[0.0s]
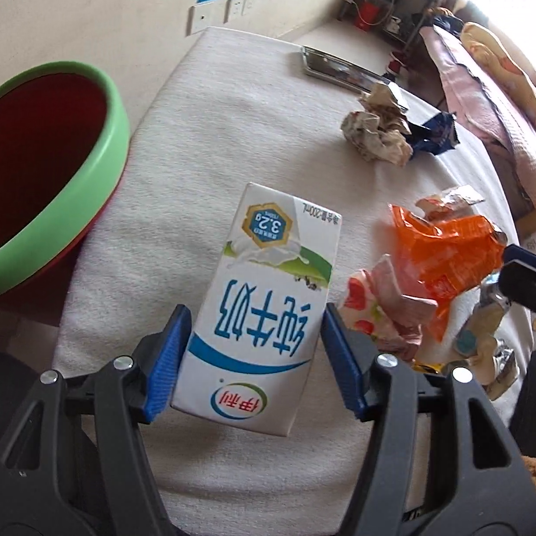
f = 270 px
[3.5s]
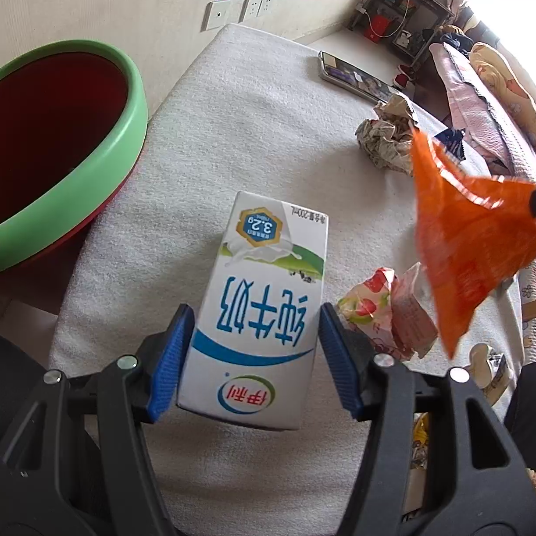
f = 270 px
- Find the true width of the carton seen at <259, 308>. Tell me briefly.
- Somewhere near 0.050 meters.
